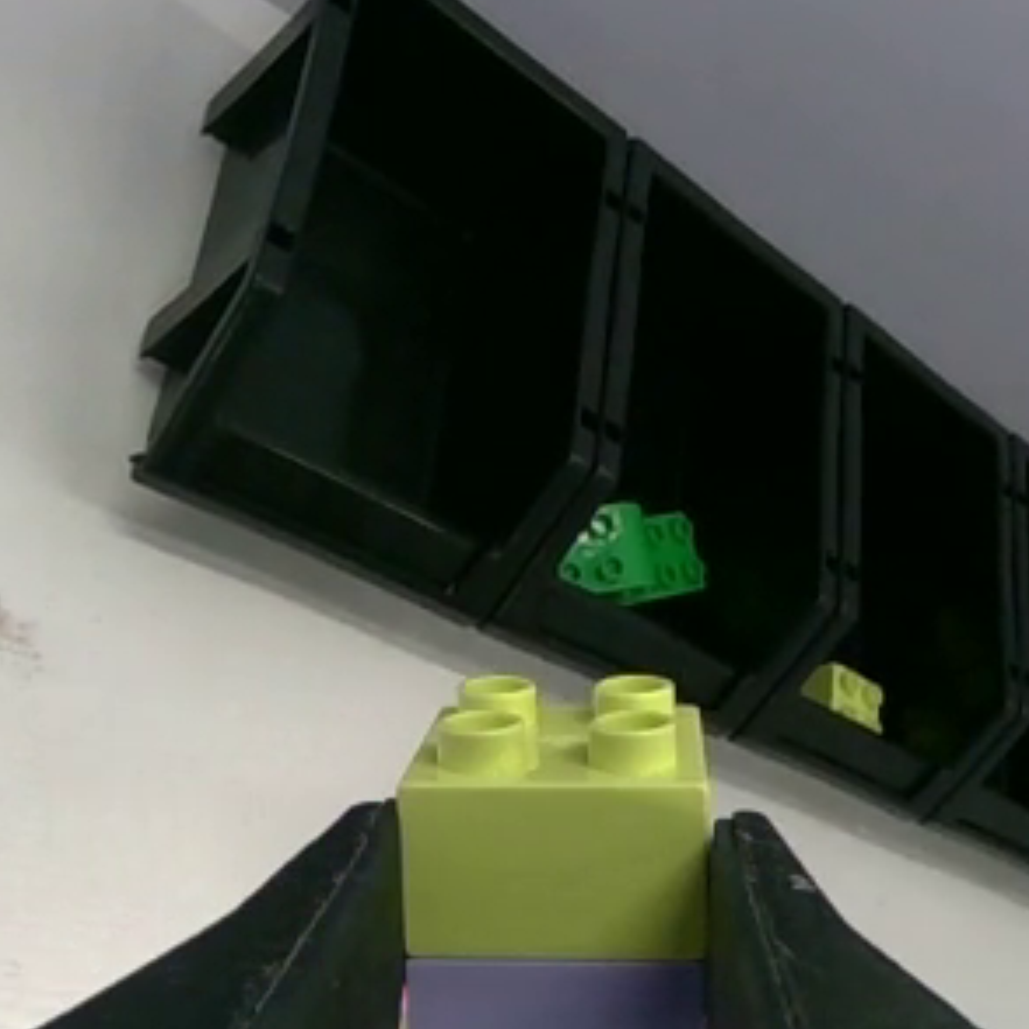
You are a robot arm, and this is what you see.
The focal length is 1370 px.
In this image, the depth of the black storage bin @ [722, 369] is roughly 57.1 cm.
